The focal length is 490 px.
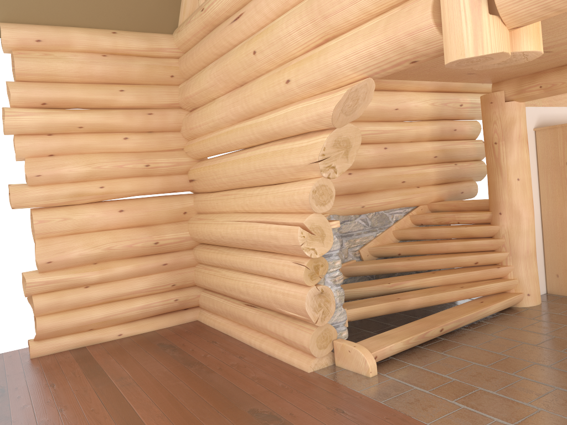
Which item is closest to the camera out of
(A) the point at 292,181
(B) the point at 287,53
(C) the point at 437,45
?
(C) the point at 437,45

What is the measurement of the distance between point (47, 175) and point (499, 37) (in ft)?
18.7

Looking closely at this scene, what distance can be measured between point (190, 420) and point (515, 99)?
18.1ft

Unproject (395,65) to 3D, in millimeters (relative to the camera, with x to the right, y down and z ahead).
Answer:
(860, -1132, 3768)

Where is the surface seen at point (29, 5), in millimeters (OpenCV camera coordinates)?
(-3274, -2674, 6332)

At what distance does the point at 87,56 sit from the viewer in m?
6.77

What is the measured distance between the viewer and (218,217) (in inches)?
265

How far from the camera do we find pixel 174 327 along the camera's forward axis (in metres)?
7.31

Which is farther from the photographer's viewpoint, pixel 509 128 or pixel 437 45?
pixel 509 128

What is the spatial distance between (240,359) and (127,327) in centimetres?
231

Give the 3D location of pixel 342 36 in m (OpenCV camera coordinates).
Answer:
(0.50, -1.50, 4.16)

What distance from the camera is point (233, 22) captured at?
5.77m

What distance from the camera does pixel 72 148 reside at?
6.71m

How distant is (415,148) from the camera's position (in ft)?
24.6

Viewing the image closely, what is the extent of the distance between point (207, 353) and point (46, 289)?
7.97 ft

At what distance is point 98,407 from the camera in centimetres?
471

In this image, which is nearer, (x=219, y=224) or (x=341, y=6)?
(x=341, y=6)

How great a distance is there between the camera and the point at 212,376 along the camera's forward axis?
520 centimetres

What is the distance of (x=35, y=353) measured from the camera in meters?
6.50

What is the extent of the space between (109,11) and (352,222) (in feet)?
14.8

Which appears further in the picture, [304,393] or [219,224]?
[219,224]

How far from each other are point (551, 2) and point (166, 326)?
636cm

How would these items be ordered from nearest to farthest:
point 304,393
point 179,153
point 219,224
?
1. point 304,393
2. point 219,224
3. point 179,153
